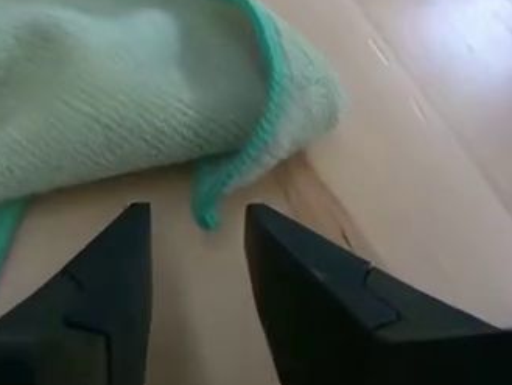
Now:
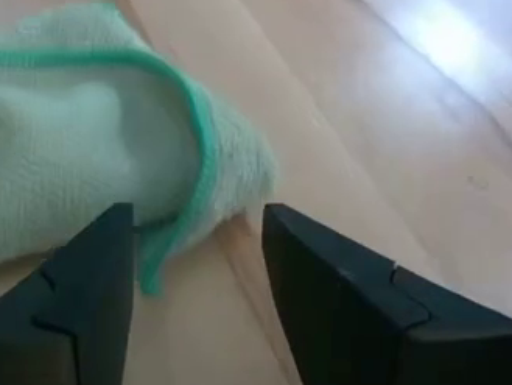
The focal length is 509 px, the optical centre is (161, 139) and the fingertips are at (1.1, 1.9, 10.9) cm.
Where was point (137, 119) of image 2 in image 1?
[199, 44]
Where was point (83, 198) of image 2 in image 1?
[140, 124]
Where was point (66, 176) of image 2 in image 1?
[123, 101]
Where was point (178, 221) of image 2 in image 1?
[240, 153]
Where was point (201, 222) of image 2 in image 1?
[265, 154]
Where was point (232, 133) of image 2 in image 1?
[303, 63]
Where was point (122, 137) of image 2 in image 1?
[182, 63]
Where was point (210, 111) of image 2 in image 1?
[280, 38]
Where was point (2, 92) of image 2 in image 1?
[56, 15]
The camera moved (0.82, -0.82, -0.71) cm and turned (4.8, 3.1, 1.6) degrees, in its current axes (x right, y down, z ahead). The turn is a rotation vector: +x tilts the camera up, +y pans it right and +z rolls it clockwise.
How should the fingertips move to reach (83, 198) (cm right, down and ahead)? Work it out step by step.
Match in image 1: (140, 124)
Lens distortion: small
Without the rotation = (140, 124) rotated by (-4.8, -3.1, -1.6) degrees = (112, 168)
Disparity in y = 168 - 198 = -30 px
Pixels from centre = 168 - 139 = 29 px
Depth = (focal length * move down - pixels from centre * move ahead) / disparity = (509 * (-0.82) - 29 * (-0.71)) / (-30) = (-417.38 - (-20.59)) / (-30) = -396.79 / (-30) = 13.2 cm
Right of the camera = (x - centre x) * depth / focal length = (83 - 161) * 13.2 / 509 = -2.0 cm
Down from the camera = (y - centre y) * depth / focal length = (198 - 139) * 13.2 / 509 = 1.5 cm
From the fingertips = (right, down, depth) - fingertips = (-2.0, 1.5, 13.2) - (1.1, 1.9, 10.9) = (-3.1, -0.4, 2.3) cm
Between the fingers? no
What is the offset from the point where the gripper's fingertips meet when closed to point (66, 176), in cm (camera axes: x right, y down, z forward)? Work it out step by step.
Match in image 1: (123, 101)
Lens distortion: small
Without the rotation = (123, 101) rotated by (-4.8, -3.1, -1.6) degrees = (95, 145)
Disparity in y = 145 - 176 = -31 px
Pixels from centre = 145 - 139 = 6 px
Depth = (focal length * move down - pixels from centre * move ahead) / disparity = (509 * (-0.82) - 6 * (-0.71)) / (-31) = (-417.38 - (-4.26)) / (-31) = -413.12 / (-31) = 13.3 cm
Right of the camera = (x - centre x) * depth / focal length = (66 - 161) * 13.3 / 509 = -2.5 cm
Down from the camera = (y - centre y) * depth / focal length = (176 - 139) * 13.3 / 509 = 1.0 cm
From the fingertips = (right, down, depth) - fingertips = (-2.5, 1.0, 13.3) - (1.1, 1.9, 10.9) = (-3.6, -0.9, 2.4) cm
Between the fingers? no
